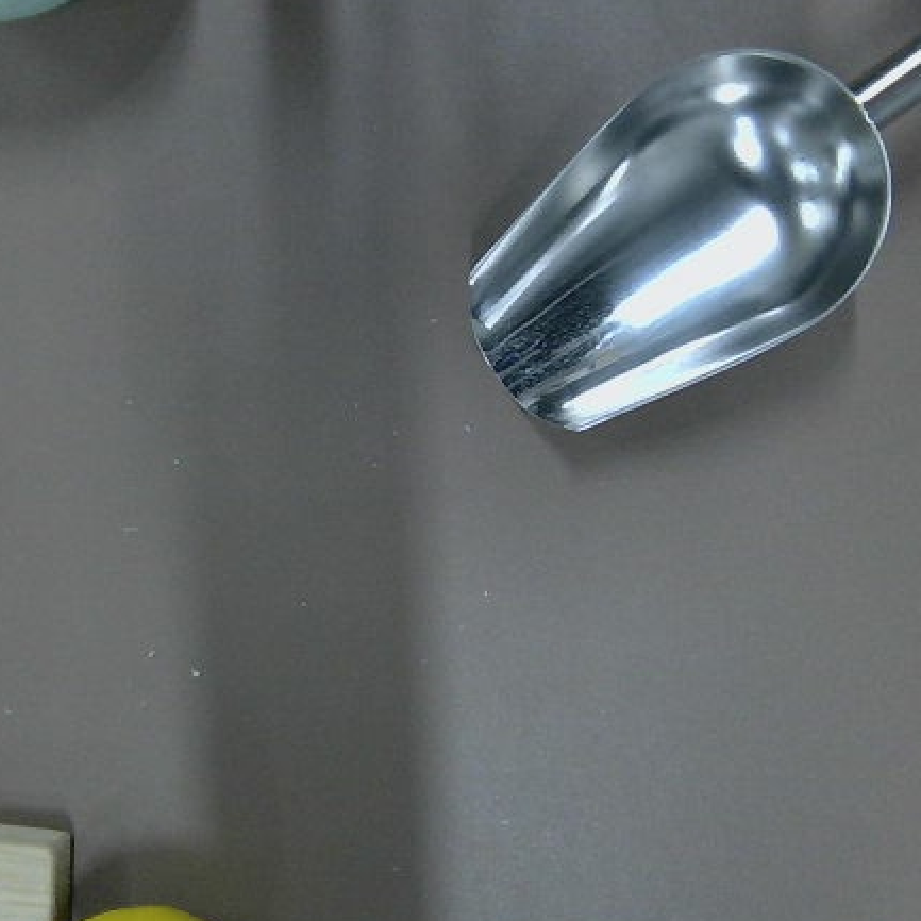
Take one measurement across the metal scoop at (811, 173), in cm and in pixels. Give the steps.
Physical size: about 8.4 cm
Endpoints: (751, 52), (862, 275)
Apparent size = sqrt((862 - 751)^2 + (275 - 52)^2) = 249 px
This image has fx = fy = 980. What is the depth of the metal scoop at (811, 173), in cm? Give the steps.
Distance = focal length * physical size / apparent size = 980 * 8.4 / 249 = 33.1 cm
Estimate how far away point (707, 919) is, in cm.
37.1
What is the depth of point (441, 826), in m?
0.38
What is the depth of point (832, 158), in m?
0.33
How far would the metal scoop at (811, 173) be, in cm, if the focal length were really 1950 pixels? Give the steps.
Distance = focal length * physical size / apparent size = 1950 * 8.4 / 249 = 65.8 cm
